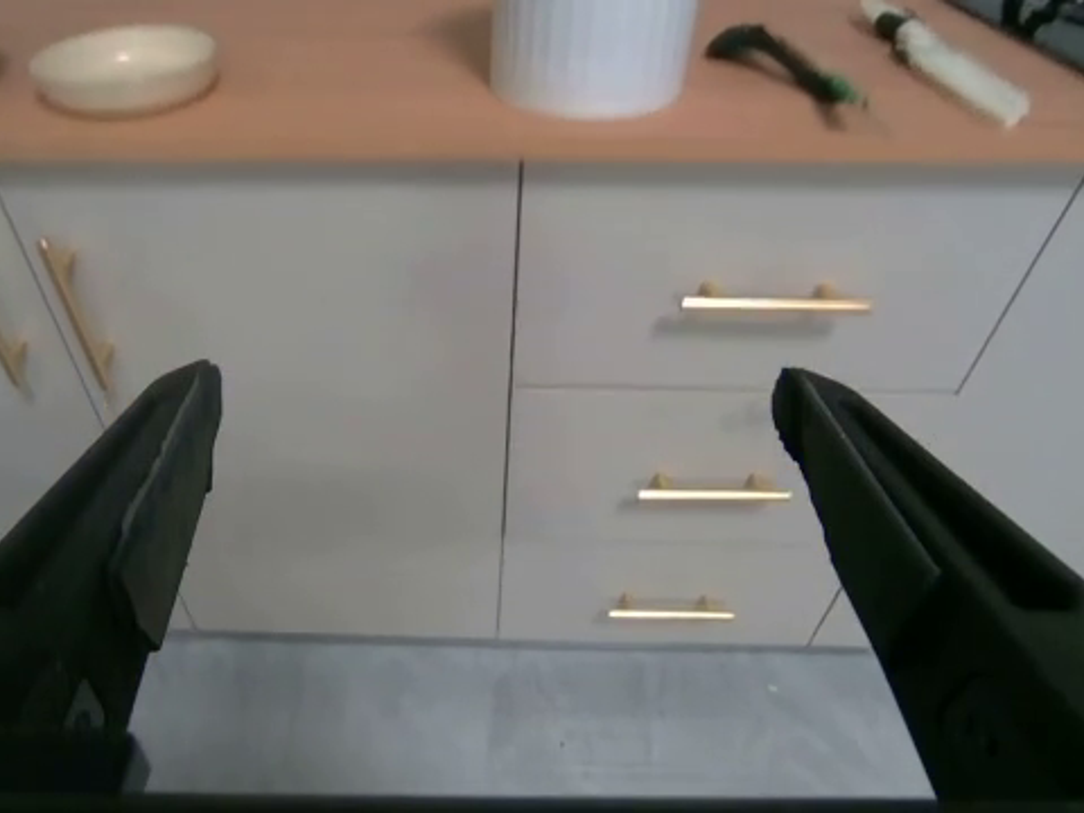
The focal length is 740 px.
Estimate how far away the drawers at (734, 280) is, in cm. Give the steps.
Real size ≈ 37.5 cm
Edges: (520, 280), (1021, 280)
Apparent size = 1021 - 520 = 501 px
Distance from the camera = focal length · real size / apparent size = 740 · 37.5 / 501 = 55.4 cm
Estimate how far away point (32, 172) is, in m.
0.506
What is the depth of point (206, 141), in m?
0.467
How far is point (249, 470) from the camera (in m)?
0.719
